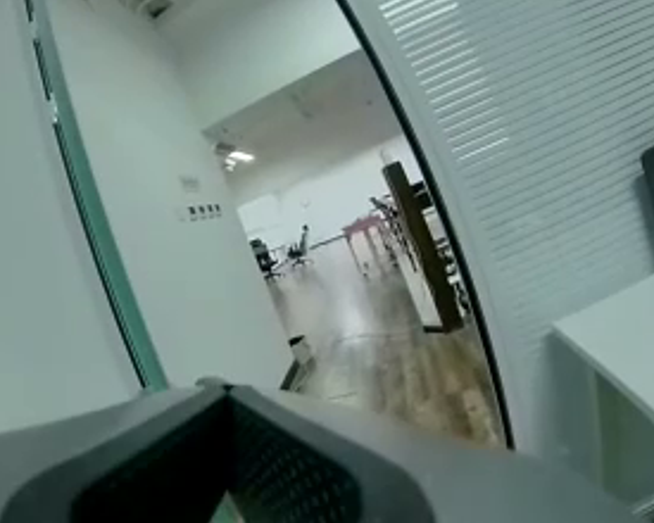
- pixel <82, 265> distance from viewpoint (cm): 80
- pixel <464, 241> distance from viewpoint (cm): 71
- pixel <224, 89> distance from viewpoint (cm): 226
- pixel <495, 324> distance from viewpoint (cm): 73
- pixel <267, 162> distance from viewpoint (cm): 308
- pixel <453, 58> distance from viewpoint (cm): 67
